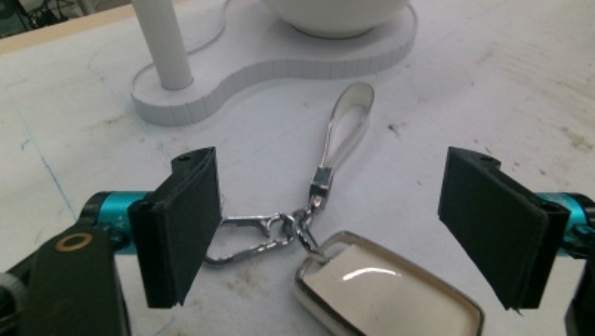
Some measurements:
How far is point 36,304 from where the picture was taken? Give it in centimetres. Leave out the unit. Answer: 5.0
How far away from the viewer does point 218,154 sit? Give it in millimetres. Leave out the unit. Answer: 186
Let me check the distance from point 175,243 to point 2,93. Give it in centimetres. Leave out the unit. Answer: 23.5
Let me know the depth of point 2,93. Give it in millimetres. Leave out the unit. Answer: 219
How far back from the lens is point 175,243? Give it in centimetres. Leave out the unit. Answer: 7.4
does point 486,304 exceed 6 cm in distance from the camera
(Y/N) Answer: Y
